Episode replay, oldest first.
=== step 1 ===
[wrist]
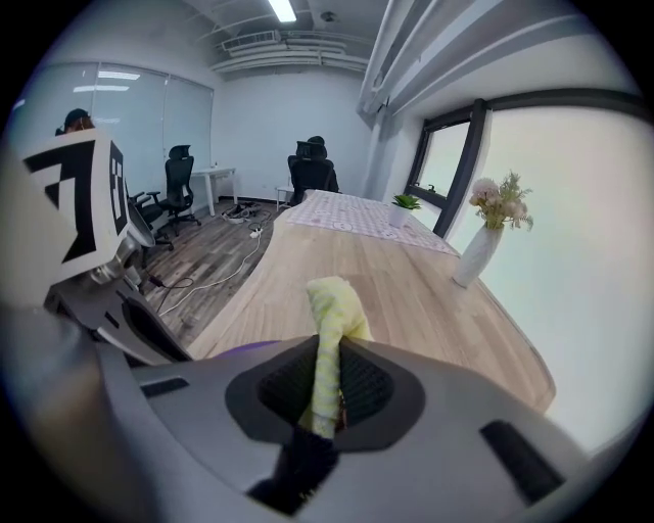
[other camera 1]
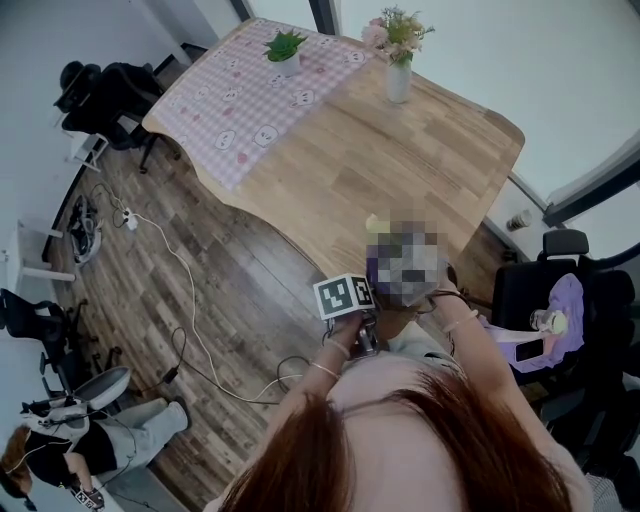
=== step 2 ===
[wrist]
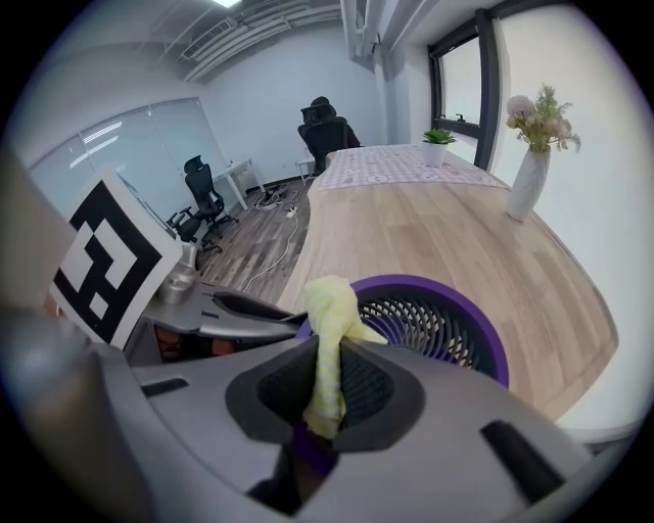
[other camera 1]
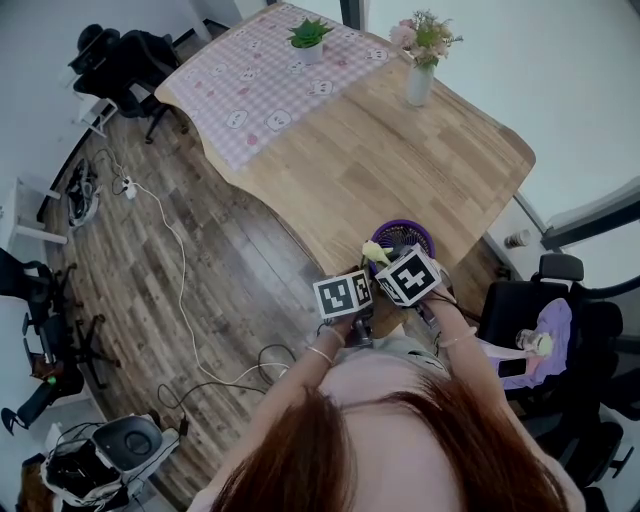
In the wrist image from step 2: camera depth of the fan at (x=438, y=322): 0.112 meters
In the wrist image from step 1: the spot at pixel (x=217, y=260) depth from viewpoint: 1.391 meters
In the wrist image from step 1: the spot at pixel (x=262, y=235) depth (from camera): 1.955 meters
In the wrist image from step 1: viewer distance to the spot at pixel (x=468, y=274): 0.346 meters
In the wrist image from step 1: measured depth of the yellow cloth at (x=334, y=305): 0.107 meters
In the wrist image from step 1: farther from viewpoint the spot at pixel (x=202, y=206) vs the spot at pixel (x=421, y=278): the spot at pixel (x=202, y=206)
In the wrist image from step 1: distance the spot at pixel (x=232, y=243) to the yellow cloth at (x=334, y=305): 2.013 meters
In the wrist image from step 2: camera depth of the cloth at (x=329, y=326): 0.101 meters
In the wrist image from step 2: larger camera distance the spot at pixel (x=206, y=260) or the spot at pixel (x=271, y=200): the spot at pixel (x=271, y=200)
